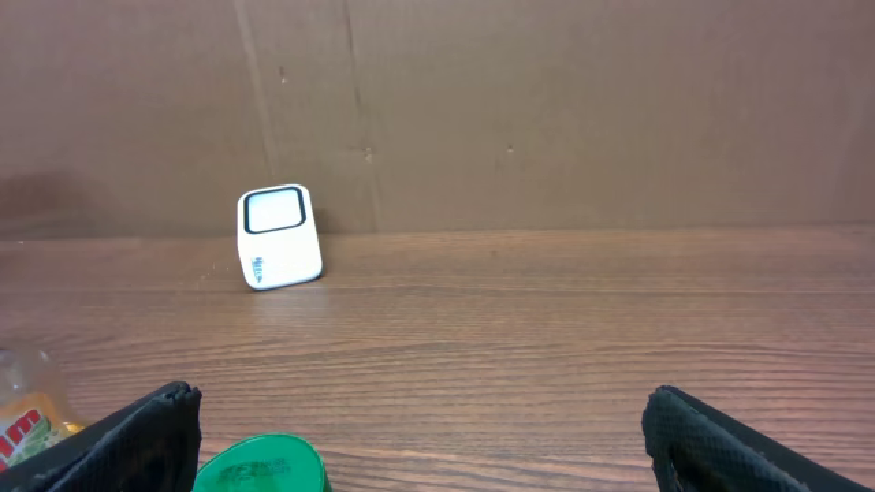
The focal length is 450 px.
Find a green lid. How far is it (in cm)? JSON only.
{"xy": [271, 463], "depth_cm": 20.7}
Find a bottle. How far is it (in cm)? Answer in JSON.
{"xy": [41, 421], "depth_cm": 22.8}
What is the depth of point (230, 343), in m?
0.435
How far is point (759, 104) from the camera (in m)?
0.514
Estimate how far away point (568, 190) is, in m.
0.591
